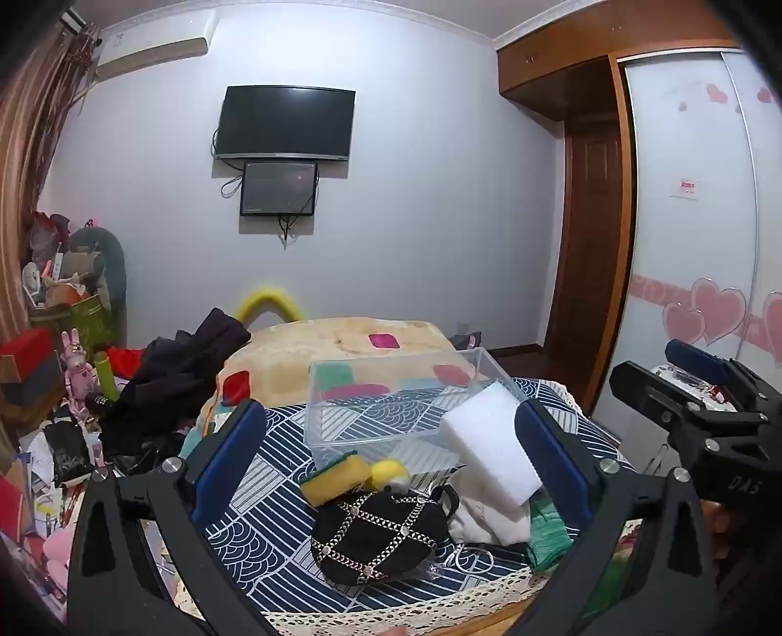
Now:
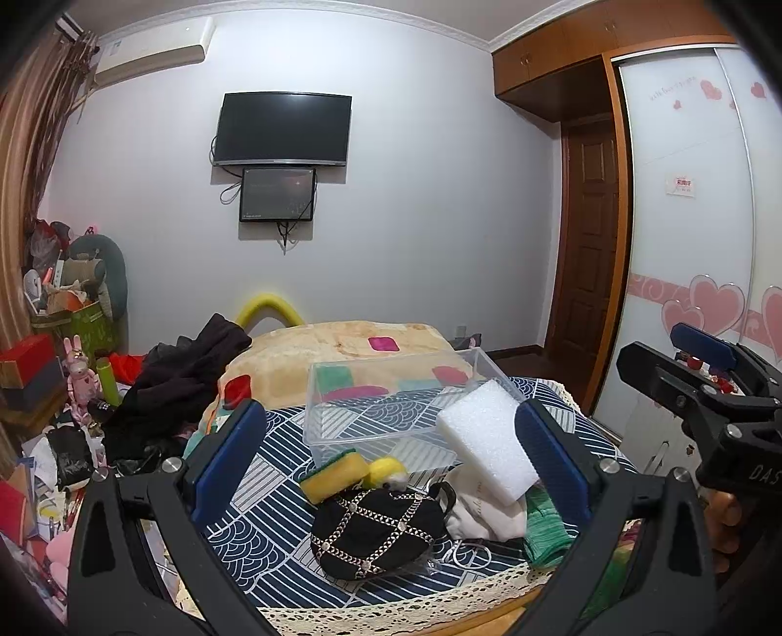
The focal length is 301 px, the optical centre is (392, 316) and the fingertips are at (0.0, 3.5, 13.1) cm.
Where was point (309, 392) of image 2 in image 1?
[309, 390]
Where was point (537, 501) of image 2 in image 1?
[540, 505]
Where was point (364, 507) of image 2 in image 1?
[366, 511]
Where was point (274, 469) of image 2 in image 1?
[274, 470]
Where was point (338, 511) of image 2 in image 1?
[339, 514]
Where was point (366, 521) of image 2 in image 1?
[368, 525]
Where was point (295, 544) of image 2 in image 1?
[295, 547]
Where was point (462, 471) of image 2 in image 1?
[464, 474]
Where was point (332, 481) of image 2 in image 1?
[333, 484]
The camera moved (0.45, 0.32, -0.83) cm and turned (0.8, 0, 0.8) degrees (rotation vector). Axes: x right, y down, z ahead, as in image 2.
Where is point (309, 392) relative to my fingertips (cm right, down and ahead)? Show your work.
Match in image 1: (309, 390)
Lens distortion: small
Corrected for the turn = (309, 390) rotated by (-0.8, 0, -0.8) degrees = (310, 396)
Disparity in y = 396 - 392 = 4 px, too small to triangulate
Depth by eye: about 35.0 cm
Right of the camera: about -10.1 cm
Down from the camera: about 9.3 cm
Offset = (right, down, depth) - fingertips = (-10.1, 9.3, 35.0) - (0.0, 3.5, 13.1) = (-10.1, 5.8, 21.9) cm
If I closed now, would that point be between the fingertips? no
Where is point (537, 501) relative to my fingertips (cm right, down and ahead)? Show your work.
Match in image 1: (540, 505)
Lens distortion: too large to triangulate
Depth by eye: about 23.3 cm
Right of the camera: about 14.5 cm
Down from the camera: about 18.5 cm
Offset = (right, down, depth) - fingertips = (14.5, 18.5, 23.3) - (0.0, 3.5, 13.1) = (14.5, 15.0, 10.2) cm
If I closed now, would that point be between the fingertips? no
